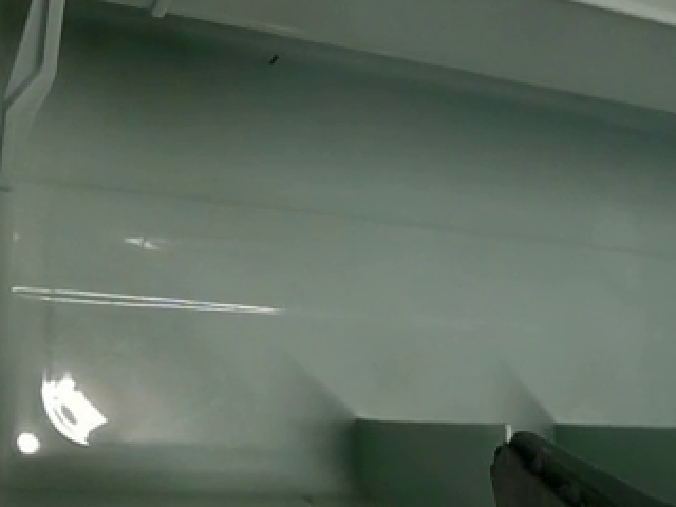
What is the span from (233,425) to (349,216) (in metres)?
0.101

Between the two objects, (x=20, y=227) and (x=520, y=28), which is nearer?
(x=520, y=28)

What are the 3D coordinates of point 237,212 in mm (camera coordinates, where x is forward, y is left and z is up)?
(334, 41, 16)

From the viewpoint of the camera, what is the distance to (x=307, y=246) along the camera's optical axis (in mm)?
344

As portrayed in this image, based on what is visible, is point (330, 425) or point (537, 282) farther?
point (537, 282)

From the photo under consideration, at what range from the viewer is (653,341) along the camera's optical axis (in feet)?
1.367

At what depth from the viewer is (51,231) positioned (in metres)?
0.300

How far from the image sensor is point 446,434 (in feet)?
0.932

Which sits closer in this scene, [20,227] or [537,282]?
[20,227]

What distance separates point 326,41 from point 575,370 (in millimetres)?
228

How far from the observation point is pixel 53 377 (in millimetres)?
290

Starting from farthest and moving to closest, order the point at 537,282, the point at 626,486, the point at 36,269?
the point at 537,282 → the point at 36,269 → the point at 626,486

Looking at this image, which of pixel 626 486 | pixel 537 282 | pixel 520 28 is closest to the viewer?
pixel 626 486

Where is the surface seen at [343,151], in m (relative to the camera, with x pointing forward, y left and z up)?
(0.360, -0.001, 0.043)

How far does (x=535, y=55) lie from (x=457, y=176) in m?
0.141

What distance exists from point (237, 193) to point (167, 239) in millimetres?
35

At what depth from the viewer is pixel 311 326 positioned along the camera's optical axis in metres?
0.339

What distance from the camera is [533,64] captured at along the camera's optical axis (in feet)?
0.815

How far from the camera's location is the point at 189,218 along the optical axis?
0.324m

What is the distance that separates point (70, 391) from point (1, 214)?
69 mm

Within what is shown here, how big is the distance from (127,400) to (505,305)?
6.94 inches

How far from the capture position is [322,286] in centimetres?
34.4

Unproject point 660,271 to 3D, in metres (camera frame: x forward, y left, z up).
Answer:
(0.426, -0.158, -0.010)
